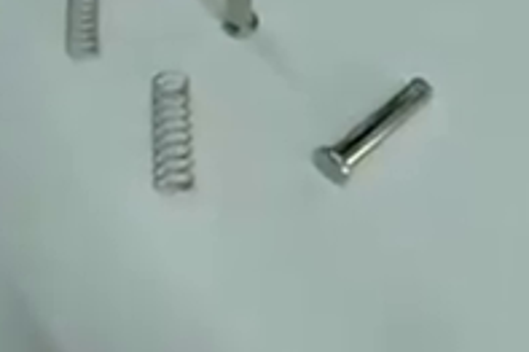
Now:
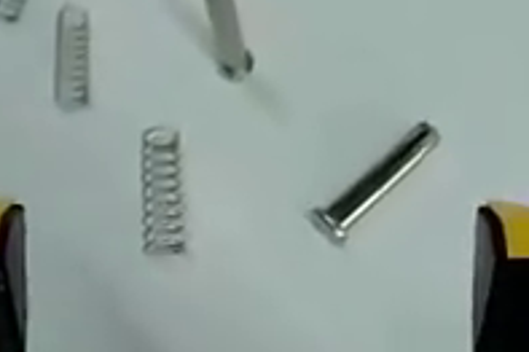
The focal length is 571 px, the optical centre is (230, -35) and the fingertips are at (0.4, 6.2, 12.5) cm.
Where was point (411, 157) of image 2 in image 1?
[408, 107]
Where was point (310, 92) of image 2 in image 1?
[311, 50]
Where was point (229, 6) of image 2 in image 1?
out of view
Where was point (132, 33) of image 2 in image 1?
out of view
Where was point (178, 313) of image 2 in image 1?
[186, 244]
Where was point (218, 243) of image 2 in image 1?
[225, 181]
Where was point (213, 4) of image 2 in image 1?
out of view
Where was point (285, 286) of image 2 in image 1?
[291, 220]
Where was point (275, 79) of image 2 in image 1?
[278, 37]
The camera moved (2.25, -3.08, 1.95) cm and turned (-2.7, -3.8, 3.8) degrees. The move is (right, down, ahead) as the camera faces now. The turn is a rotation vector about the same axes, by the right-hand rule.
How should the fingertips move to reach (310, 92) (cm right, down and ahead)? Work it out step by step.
Match in image 1: (311, 50)
Lens distortion: small
Corrected for the turn = (311, 50) rotated by (2.7, 3.8, -3.8) degrees = (354, 17)
Disparity in y = 17 − 92 = -75 px
Pixels from centre = 17 − (-35) = 52 px
Depth = (focal length × move down − pixels from centre × move ahead) ÷ disparity = (571 × (-3.08) − 52 × 1.95) ÷ (-75) = (-1758.68 − 101.4) ÷ (-75) = -1860.08 ÷ (-75) = 24.8 cm
Right of the camera ≈ 3.5 cm
Down from the camera ≈ 5.7 cm
Offset = (right, down, depth) − fingertips = (3.5, 5.7, 24.8) − (0.4, 6.2, 12.5) = (3.1, -0.5, 12.3) cm
Between the fingers? no
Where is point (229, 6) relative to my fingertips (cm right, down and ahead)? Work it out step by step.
Match in image 1: out of view, so can't triangulate
Depth by eye ≈ 21.8 cm
Right of the camera = (x − centre x) × depth ÷ focal length = (229 − 230) × 21.8 ÷ 571 = 0.0 cm
Down from the camera = (y − centre y) × depth ÷ focal length = (6 − (-35)) × 21.8 ÷ 571 = 1.6 cm
Offset = (right, down, depth) − fingertips = (0.0, 1.6, 21.8) − (0.4, 6.2, 12.5) = (-0.4, -4.6, 9.3) cm
Between the fingers? no
